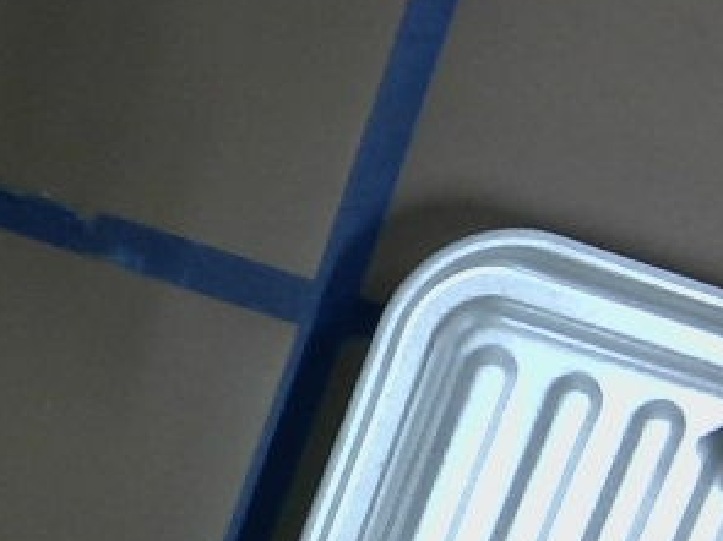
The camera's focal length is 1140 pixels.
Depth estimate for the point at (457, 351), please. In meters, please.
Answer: 0.25 meters
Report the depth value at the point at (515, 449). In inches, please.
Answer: 10 inches
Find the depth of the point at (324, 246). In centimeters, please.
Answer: 24 centimeters
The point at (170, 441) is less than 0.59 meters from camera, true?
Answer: Yes
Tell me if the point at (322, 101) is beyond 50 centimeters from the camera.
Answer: No
